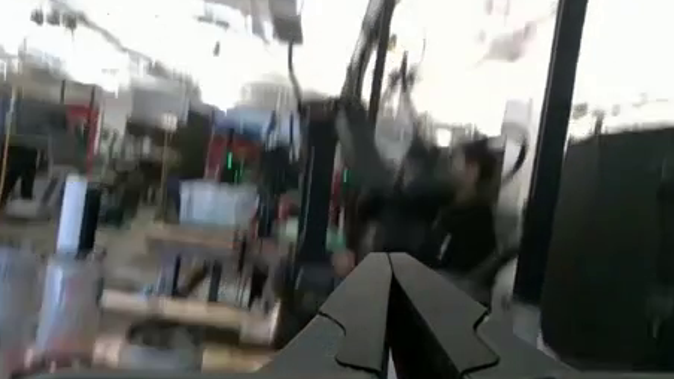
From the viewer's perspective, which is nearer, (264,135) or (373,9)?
(373,9)

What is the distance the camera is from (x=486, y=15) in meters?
3.800

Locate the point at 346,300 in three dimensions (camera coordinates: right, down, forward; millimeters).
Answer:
(2, 18, 79)

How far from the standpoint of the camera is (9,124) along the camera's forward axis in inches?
169.99

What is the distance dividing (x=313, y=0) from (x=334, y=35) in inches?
13.51

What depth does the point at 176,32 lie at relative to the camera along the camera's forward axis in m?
4.599

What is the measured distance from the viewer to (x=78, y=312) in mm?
517

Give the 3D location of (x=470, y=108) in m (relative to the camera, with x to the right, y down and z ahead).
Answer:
(1.082, -0.657, 3.882)

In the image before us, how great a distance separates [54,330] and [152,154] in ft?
14.063

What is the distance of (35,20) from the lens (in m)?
4.363

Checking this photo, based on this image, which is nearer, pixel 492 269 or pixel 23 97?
pixel 492 269

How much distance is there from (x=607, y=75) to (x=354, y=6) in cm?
211.7

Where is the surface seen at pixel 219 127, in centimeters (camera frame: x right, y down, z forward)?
(-107.7, -57.2, 449.9)

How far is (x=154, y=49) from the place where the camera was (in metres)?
4.605

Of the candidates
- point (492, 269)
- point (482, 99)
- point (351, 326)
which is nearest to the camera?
point (351, 326)

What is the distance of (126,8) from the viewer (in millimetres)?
4503

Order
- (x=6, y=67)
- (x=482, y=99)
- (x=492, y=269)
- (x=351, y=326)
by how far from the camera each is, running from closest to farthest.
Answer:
(x=351, y=326), (x=492, y=269), (x=482, y=99), (x=6, y=67)

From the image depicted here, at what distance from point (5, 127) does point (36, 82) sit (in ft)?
1.564

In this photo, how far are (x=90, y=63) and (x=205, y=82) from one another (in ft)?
3.438

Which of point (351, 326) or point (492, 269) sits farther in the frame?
point (492, 269)

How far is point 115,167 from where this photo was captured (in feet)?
14.753

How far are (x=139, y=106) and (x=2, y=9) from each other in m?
1.375

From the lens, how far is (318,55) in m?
4.456
